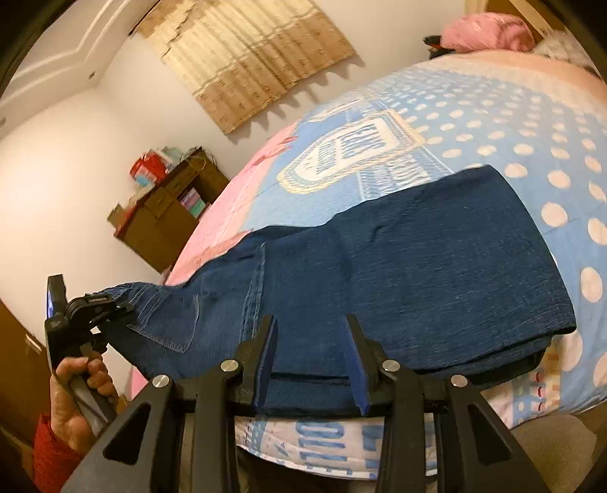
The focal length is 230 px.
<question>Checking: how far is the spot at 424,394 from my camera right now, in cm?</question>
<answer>6.1</answer>
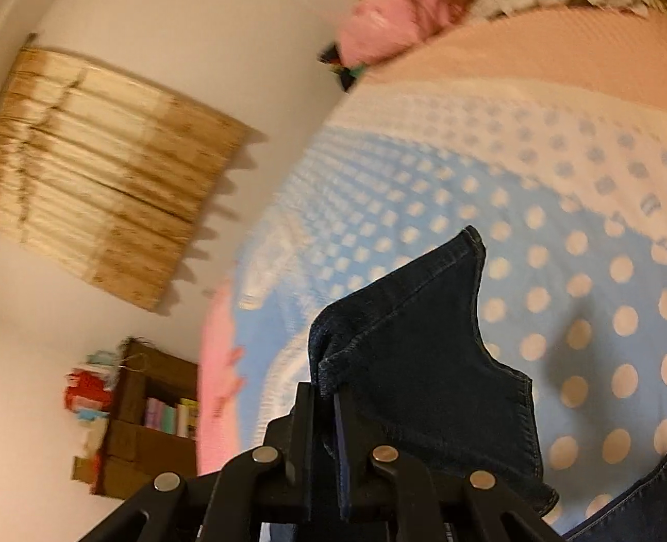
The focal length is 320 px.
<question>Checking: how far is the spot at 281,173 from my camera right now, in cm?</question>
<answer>212.5</answer>
